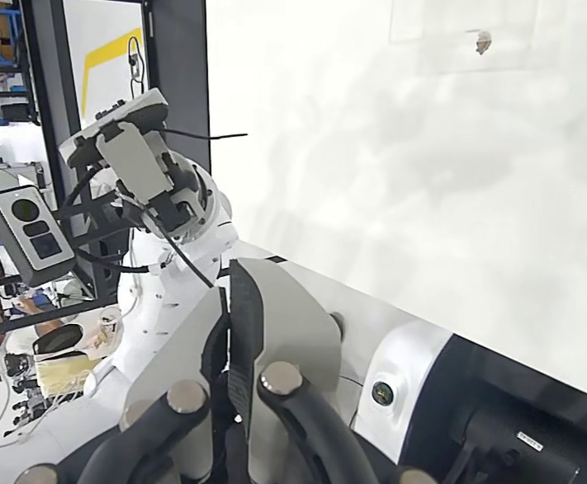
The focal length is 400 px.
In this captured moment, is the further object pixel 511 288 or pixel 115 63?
pixel 115 63

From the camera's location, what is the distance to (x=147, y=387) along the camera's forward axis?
8.3cm

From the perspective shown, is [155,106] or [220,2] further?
[220,2]

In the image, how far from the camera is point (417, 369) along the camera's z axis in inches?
28.59

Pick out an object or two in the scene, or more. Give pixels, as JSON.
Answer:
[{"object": "strap", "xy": [186, 259]}]

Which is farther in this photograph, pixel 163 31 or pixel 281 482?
pixel 163 31

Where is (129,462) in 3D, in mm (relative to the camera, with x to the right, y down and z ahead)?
(-28, 38, 64)

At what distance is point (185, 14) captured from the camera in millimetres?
973

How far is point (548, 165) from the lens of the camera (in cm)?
31.4

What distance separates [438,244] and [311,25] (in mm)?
274

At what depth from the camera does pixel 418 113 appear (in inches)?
14.99

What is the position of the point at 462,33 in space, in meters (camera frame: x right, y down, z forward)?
(0.135, -0.167, 0.339)

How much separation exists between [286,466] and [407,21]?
0.392 meters

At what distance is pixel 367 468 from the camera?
0.227ft

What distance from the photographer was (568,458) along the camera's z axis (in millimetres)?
643

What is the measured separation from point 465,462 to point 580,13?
743 mm

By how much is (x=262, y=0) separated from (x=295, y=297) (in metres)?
0.506

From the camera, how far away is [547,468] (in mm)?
661
